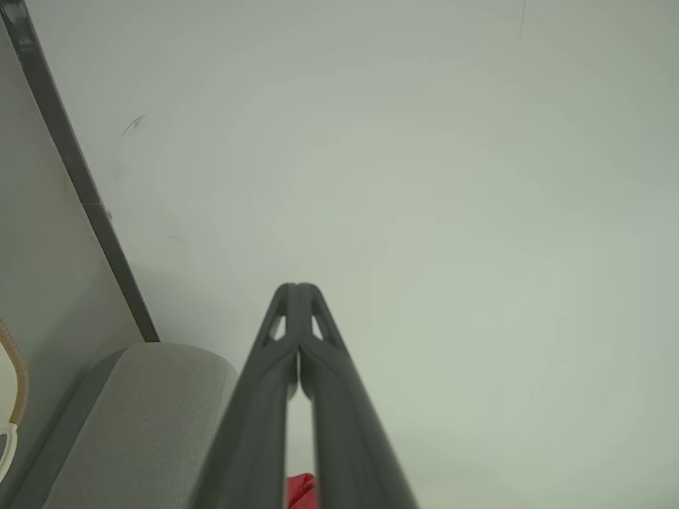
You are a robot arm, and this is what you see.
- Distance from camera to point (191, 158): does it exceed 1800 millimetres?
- no
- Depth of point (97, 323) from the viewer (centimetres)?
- approximately 80.6 centimetres
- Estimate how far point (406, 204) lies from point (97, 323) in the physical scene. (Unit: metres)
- approximately 0.799 metres
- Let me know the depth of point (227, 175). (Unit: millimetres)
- approximately 772 millimetres
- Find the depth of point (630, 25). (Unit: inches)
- approximately 26.6 inches
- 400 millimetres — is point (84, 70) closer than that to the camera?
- no
